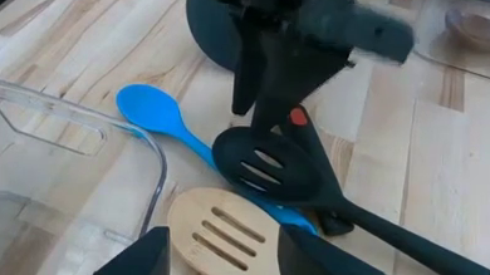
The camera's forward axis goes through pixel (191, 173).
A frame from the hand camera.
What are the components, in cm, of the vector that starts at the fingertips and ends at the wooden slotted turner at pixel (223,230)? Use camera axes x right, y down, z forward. (1.1, 1.9, 16.6)
